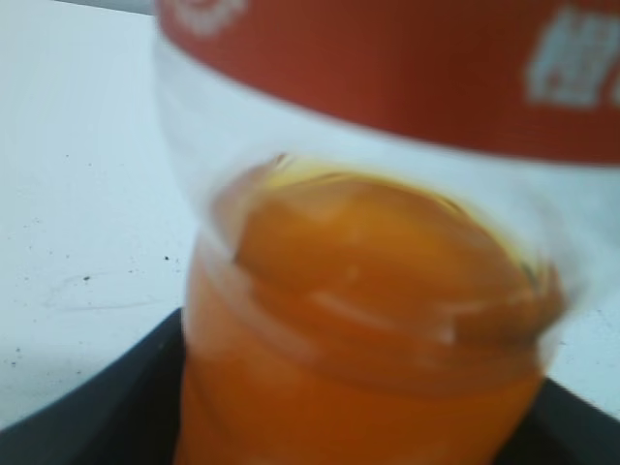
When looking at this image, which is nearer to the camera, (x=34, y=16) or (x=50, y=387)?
(x=50, y=387)

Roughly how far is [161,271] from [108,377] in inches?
3.97

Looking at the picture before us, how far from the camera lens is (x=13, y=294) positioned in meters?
0.16

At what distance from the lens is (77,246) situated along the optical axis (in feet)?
0.60

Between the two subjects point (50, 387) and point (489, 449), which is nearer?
point (489, 449)

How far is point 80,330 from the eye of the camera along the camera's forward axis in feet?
0.50

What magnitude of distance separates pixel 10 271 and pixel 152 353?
110mm

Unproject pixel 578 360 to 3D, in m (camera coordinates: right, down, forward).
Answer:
(0.093, 0.050, 0.167)

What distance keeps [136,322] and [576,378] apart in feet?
0.48

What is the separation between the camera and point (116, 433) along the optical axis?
0.229 ft

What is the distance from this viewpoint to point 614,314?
0.19 meters

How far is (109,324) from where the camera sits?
15.5 cm

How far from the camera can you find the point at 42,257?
17.6 cm

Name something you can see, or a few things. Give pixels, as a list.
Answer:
- blurred bottle [367,320]

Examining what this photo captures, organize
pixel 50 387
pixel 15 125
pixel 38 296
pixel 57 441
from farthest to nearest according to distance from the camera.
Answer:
pixel 15 125 > pixel 38 296 > pixel 50 387 > pixel 57 441

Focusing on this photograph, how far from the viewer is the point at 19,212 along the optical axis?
7.71 inches

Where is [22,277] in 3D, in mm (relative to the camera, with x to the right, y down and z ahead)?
(-100, 21, 167)

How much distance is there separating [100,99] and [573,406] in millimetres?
294
